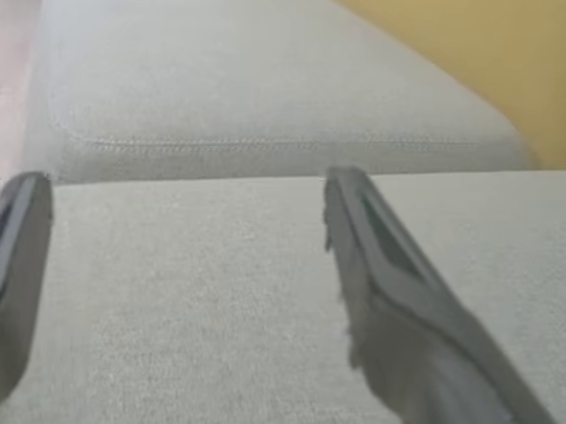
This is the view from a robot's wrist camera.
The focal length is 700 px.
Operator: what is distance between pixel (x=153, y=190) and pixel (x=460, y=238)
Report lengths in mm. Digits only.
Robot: 220
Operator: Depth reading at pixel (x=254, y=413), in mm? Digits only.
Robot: 325
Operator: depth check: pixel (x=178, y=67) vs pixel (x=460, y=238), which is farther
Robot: pixel (x=178, y=67)
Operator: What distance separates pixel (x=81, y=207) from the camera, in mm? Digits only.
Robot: 481
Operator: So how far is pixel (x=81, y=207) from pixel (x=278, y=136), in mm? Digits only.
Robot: 293
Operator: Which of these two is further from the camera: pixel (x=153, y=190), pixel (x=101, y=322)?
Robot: pixel (x=153, y=190)
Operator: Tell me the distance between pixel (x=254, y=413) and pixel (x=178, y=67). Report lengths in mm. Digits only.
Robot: 555
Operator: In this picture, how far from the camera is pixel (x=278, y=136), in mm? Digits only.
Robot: 728
